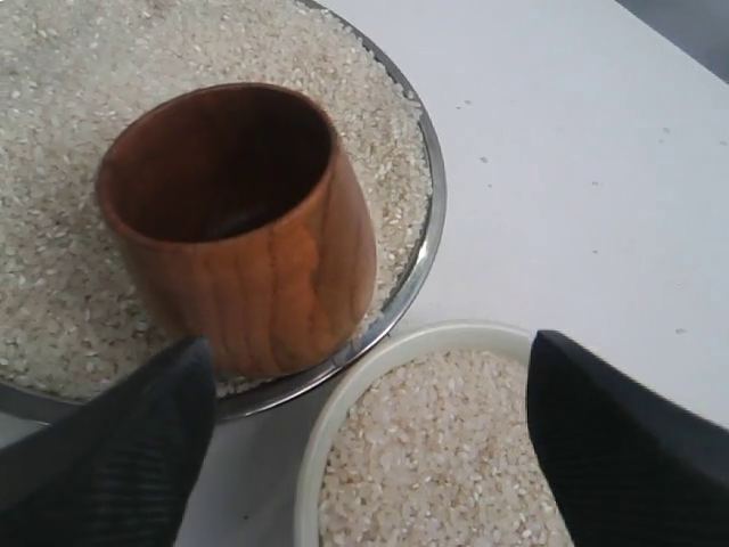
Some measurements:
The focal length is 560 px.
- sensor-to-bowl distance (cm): 18.9
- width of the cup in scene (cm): 6.6
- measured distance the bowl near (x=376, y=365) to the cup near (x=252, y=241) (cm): 7.6
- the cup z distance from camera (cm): 13.3
